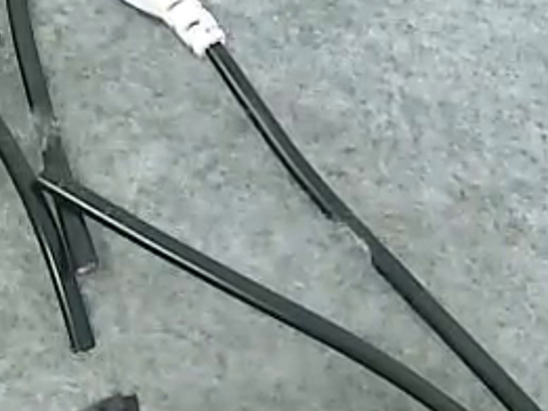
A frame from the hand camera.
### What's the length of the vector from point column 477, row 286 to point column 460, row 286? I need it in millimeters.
About 5mm apart.

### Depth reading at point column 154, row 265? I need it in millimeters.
The camera is 213mm from point column 154, row 265.

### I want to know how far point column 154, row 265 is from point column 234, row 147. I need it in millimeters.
~42mm

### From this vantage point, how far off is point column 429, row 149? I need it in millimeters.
I'd estimate 257mm.

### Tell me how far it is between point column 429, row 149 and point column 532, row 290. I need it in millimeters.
46mm or so.

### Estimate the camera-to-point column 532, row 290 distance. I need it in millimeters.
About 240mm.

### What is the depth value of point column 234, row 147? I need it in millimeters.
Depth: 238mm.

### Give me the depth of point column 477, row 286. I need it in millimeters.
Close to 236mm.

